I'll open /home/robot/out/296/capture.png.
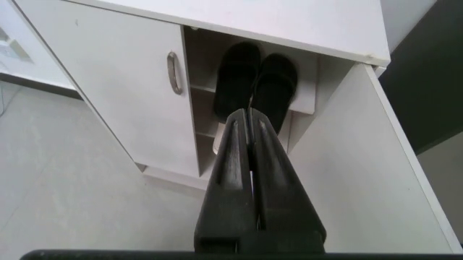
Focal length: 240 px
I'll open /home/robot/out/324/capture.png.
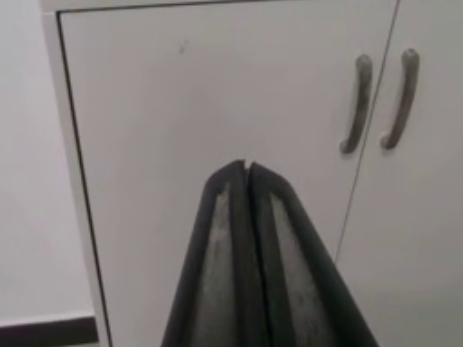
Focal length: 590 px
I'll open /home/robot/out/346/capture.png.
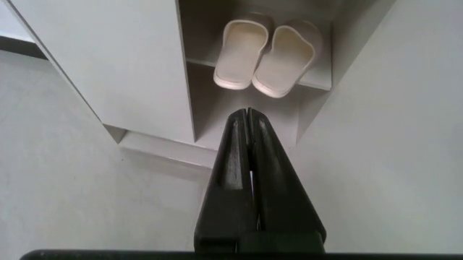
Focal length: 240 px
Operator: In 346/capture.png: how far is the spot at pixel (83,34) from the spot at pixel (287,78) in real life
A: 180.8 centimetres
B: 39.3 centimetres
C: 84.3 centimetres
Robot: B
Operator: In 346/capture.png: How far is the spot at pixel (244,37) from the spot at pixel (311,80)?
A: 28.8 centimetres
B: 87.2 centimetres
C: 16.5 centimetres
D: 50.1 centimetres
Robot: C
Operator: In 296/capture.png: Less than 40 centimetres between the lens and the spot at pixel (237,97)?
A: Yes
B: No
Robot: B
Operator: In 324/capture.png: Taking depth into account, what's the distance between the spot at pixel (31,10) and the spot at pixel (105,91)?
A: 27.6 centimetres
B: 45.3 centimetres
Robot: A
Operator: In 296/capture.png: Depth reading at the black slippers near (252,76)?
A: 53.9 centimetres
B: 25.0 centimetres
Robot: A
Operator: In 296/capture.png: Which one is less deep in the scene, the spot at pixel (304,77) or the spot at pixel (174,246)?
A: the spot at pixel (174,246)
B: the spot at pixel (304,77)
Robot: B
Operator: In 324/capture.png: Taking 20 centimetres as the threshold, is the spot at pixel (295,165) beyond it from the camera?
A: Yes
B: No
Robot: A
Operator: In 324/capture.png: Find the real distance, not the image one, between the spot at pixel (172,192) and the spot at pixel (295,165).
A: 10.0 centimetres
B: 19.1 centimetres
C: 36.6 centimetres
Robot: A
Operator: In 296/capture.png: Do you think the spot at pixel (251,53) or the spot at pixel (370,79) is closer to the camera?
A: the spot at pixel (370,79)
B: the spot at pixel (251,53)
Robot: A
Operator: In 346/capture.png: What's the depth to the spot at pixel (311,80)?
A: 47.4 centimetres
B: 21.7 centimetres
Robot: A
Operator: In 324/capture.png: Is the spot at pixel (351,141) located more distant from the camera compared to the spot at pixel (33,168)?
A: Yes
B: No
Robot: B
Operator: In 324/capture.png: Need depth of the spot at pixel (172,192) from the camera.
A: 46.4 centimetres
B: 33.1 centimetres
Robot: A
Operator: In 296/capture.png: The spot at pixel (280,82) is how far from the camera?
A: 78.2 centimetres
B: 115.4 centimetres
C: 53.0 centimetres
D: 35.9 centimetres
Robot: C
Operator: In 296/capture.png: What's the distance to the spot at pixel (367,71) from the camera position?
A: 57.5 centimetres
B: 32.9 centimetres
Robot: B
